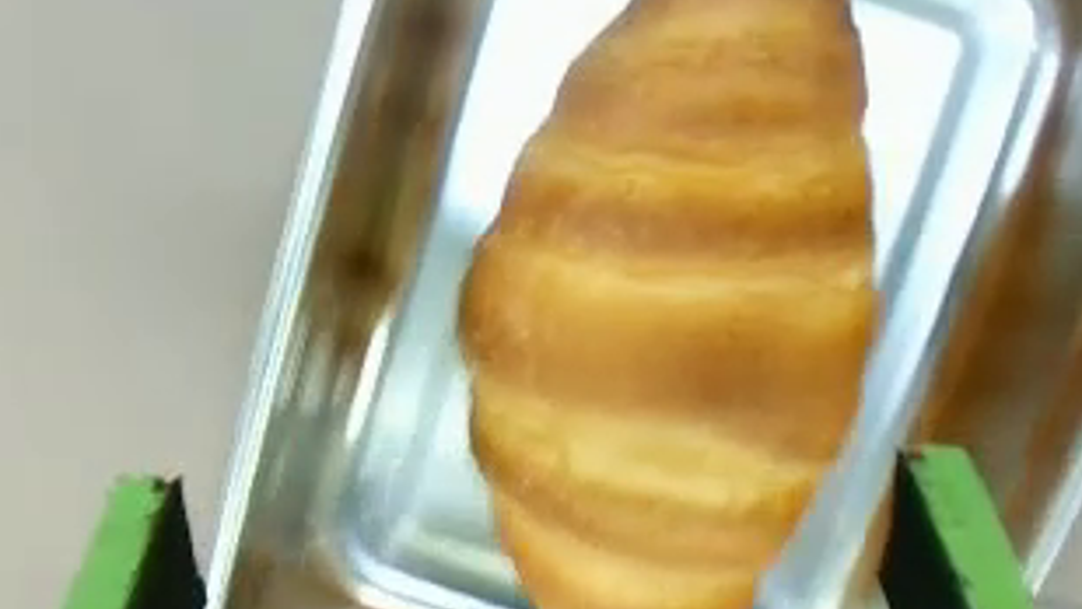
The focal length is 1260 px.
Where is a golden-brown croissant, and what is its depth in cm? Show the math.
Location: (684, 278)
Edge pixels: (505, 200), (859, 377)
Size in pixels = sqrt((859 - 505)^2 + (377 - 200)^2) = 396 px
True size: about 6.3 cm
Distance from the camera = focal length * true size / size in pixels = 1260 * 6.3 / 396 = 20.0 cm
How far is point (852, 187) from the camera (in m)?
0.192
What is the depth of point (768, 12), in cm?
19.0
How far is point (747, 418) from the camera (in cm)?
18.6
